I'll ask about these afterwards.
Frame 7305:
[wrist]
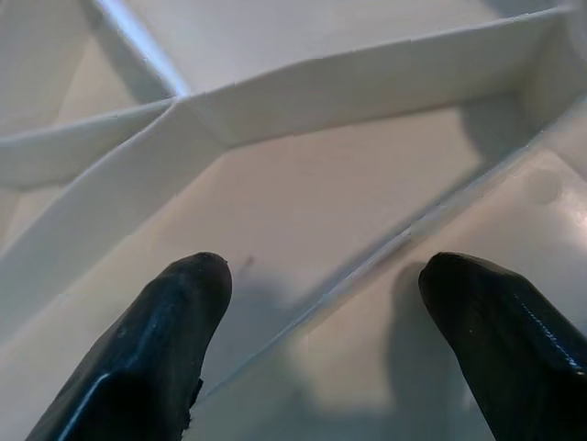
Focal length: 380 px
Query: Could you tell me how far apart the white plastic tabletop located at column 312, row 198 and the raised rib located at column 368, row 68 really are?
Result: 4.4 cm
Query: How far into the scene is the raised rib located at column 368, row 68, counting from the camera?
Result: 10.2 cm
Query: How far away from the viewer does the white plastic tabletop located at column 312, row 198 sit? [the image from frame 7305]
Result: 12.7 cm
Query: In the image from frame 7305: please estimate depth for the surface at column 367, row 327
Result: 10.8 cm
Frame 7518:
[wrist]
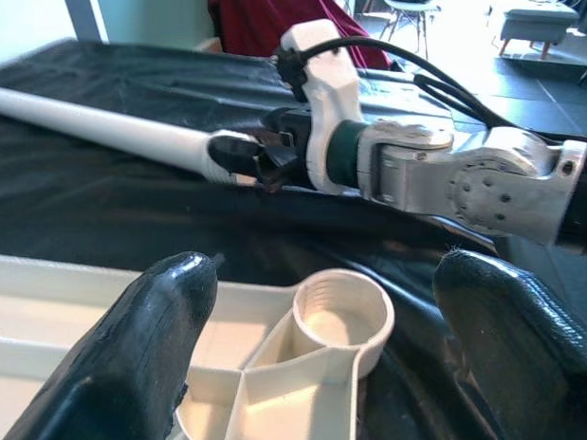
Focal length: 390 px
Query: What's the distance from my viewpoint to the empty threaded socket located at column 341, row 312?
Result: 24.6 cm
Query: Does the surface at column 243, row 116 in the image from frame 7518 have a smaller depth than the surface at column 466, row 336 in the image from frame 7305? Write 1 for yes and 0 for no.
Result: 0
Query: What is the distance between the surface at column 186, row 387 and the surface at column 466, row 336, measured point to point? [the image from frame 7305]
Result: 6.0 cm
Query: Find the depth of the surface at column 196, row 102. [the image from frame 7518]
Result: 46.5 cm
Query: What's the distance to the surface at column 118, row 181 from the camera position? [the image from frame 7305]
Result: 13.0 cm
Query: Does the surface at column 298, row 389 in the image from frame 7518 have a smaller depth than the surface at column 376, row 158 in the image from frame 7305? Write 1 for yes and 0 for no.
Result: 0
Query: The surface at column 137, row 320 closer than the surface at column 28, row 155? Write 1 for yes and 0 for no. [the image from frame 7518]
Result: 1
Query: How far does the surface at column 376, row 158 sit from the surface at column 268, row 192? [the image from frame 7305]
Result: 3.9 cm
